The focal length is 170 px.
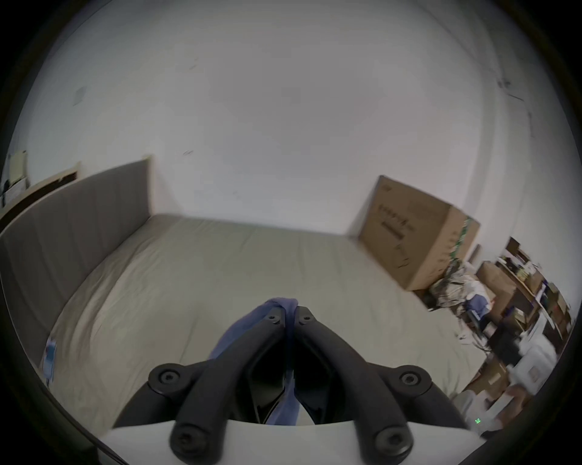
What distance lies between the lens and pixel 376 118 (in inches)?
34.15

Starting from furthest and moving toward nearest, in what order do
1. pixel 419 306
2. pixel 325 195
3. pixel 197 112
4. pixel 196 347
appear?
1. pixel 325 195
2. pixel 197 112
3. pixel 419 306
4. pixel 196 347

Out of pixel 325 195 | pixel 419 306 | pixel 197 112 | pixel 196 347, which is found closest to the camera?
pixel 196 347

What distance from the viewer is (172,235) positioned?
756mm

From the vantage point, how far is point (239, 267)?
67.9 cm

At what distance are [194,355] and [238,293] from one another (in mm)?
265

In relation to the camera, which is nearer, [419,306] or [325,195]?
[419,306]

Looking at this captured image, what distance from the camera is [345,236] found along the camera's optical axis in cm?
122.6

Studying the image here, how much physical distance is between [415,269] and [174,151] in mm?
1506

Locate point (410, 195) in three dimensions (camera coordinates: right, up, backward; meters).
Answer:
(0.672, 0.215, -0.809)

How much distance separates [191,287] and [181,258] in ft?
0.60

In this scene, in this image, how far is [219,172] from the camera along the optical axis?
920mm

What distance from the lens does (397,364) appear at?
14.93 inches

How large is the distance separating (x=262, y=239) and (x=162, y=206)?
2.411ft

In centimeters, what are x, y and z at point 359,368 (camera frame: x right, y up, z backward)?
(2.6, -5.2, -4.8)

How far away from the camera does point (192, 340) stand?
35.6cm

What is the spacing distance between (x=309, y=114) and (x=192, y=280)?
101.6 centimetres

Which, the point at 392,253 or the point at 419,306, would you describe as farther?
the point at 392,253

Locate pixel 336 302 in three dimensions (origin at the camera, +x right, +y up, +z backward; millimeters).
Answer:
(172, -269, -612)

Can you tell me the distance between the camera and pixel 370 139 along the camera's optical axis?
93.5cm

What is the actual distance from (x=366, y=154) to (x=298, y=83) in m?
0.61

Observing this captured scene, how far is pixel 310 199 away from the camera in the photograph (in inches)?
42.84

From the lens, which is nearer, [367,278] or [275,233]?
[367,278]
